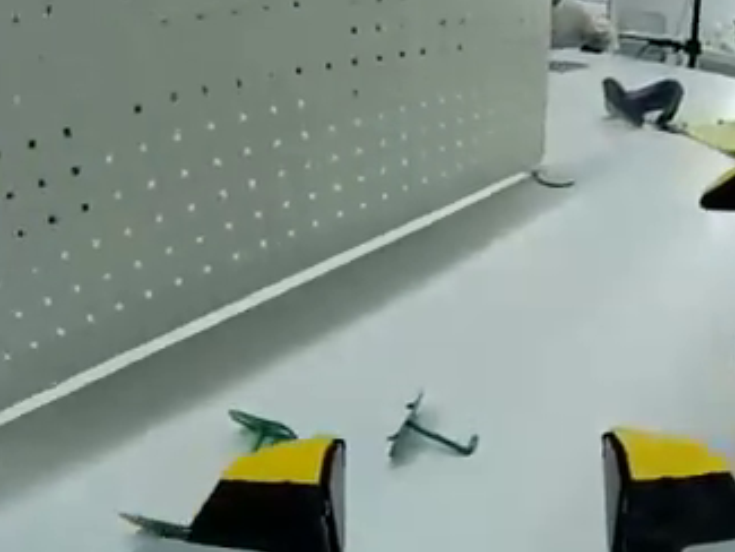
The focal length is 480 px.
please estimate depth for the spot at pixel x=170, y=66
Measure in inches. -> Depth: 10.9 inches.
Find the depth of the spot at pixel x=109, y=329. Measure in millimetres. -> Roughly 324 millimetres from the viewpoint.
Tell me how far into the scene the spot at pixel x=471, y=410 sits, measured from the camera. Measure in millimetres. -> Somewhere near 283 millimetres.
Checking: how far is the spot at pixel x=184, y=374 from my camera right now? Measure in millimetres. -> Close to 331 millimetres.
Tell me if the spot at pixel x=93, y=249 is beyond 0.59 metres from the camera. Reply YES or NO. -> NO
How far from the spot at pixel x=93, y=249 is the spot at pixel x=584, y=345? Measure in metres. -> My estimate is 0.352 metres.
